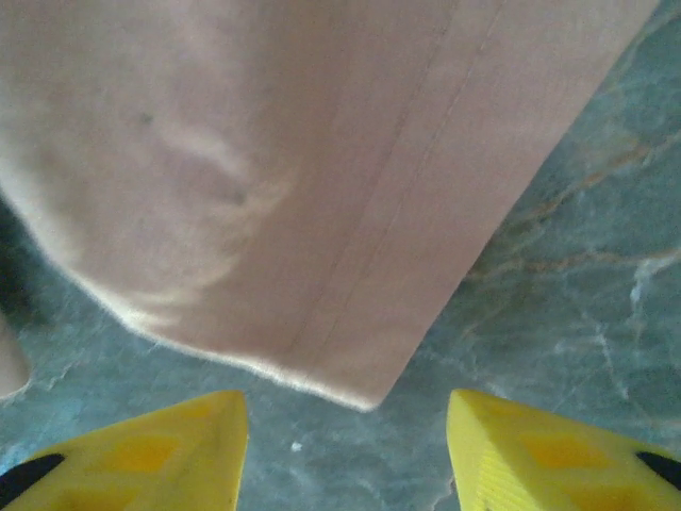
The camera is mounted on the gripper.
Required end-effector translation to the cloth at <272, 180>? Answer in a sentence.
The arm brings its fingertips to the cloth at <272, 180> by translating the gripper 1.5 centimetres to the left, 4.9 centimetres up and 1.4 centimetres forward.
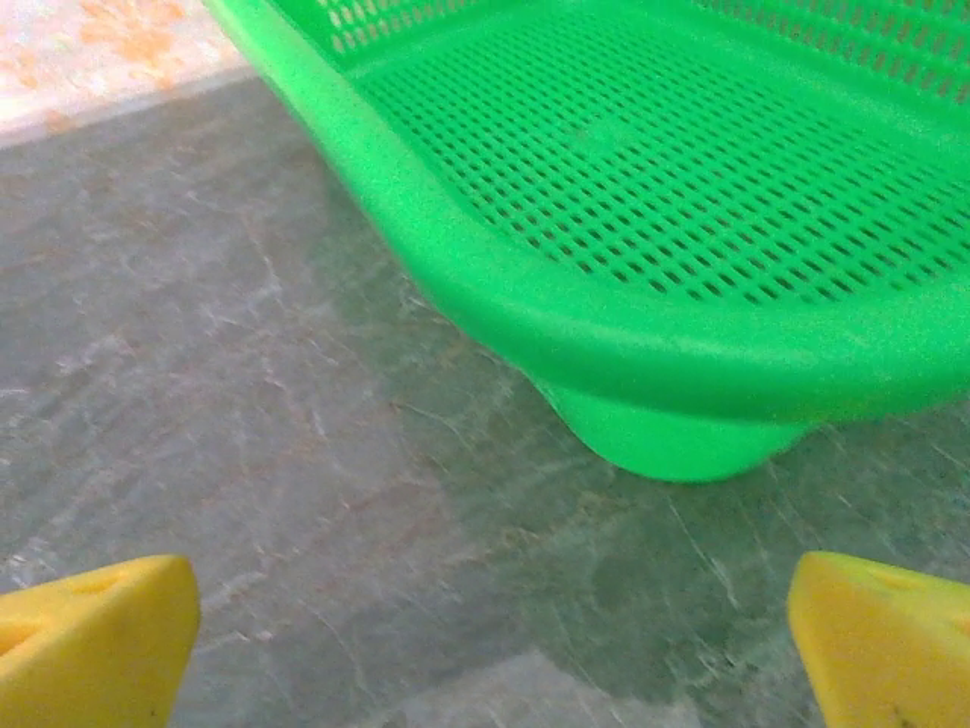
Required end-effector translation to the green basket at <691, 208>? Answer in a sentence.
The arm brings its fingertips to the green basket by translating the gripper 7.6 centimetres to the right, 2.6 centimetres up and 15.9 centimetres forward.
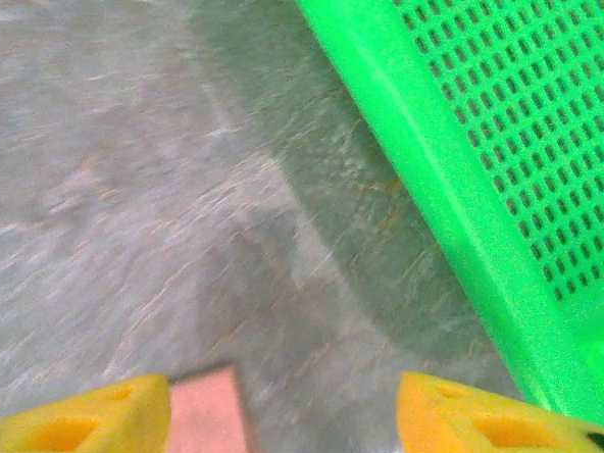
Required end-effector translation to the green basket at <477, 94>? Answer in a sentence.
The arm brings its fingertips to the green basket by translating the gripper 8.7 centimetres to the right, 5.4 centimetres up and 11.8 centimetres forward.
